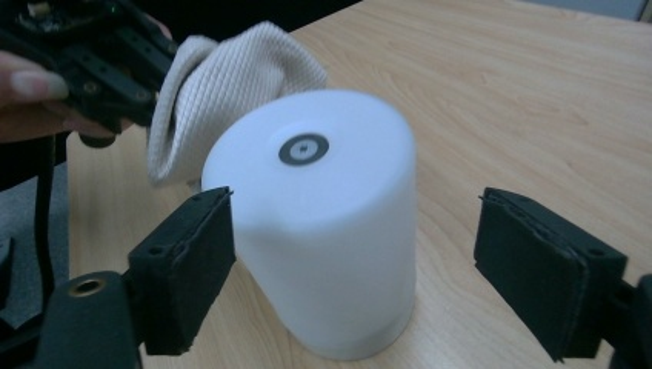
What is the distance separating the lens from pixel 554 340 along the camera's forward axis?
7.0cm

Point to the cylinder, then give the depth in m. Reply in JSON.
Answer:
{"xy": [323, 231], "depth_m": 0.108}

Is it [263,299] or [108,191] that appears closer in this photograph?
[263,299]

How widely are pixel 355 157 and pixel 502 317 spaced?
135mm

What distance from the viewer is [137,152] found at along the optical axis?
0.373 m

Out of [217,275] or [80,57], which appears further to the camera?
[80,57]

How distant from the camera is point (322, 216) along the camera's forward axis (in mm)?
107

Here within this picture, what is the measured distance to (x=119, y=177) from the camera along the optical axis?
1.141ft

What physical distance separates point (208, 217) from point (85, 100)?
0.129 meters

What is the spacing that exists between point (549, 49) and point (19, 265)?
1627 mm

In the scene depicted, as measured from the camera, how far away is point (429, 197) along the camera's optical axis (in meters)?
0.249

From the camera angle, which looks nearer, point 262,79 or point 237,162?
point 237,162

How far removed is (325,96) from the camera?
0.147 m

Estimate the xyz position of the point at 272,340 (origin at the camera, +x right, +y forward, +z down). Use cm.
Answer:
(-3.1, 19.9, 9.3)

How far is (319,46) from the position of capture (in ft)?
1.537

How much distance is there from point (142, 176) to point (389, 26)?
373 millimetres

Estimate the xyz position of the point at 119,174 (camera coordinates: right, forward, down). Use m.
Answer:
(-0.218, 0.352, -0.012)

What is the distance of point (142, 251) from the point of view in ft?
0.217
